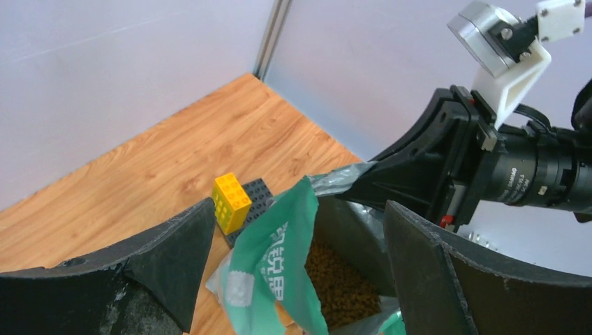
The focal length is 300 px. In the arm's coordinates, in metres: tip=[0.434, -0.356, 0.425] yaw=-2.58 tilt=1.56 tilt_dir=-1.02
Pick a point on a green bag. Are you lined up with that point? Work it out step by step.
Green bag: pixel (247, 279)
Where the gripper would land, going straight down: (235, 303)
Gap right in the image ≈ 0.005 m
Gap up in the image ≈ 0.016 m
Image right, in the arm's axes = (cos(yaw), sin(yaw)) = (cos(-2.58), sin(-2.58)) = (-0.846, -0.533)
Image up, in the arm's axes = (-sin(yaw), cos(yaw)) = (0.533, -0.846)
Move = gap right × image right + gap up × image up = 0.005 × (-0.846, -0.533) + 0.016 × (0.533, -0.846) = (0.004, -0.016) m
Goal = tip + move = (0.434, -0.356) + (0.004, -0.016) = (0.438, -0.372) m
Distance to move = √(0.004² + (-0.016)²) = 0.016 m
Lined up (within 0.02 m)? 0.016 < 0.02, so yes
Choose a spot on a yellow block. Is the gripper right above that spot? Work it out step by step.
Yellow block: pixel (229, 195)
Where the gripper would land, going straight down: (235, 303)
Gap right in the image ≈ -0.018 m
Gap up in the image ≈ 0.184 m
Image right, in the arm's axes = (cos(yaw), sin(yaw)) = (cos(-2.58), sin(-2.58)) = (-0.846, -0.533)
Image up, in the arm's axes = (-sin(yaw), cos(yaw)) = (0.533, -0.846)
Move = gap right × image right + gap up × image up = -0.018 × (-0.846, -0.533) + 0.184 × (0.533, -0.846) = (0.113, -0.146) m
Goal = tip + move = (0.434, -0.356) + (0.113, -0.146) = (0.547, -0.502) m
Distance to move = √(0.113² + (-0.146)²) = 0.185 m
Lined up (within 0.02 m)? 0.185 ≥ 0.02, so no
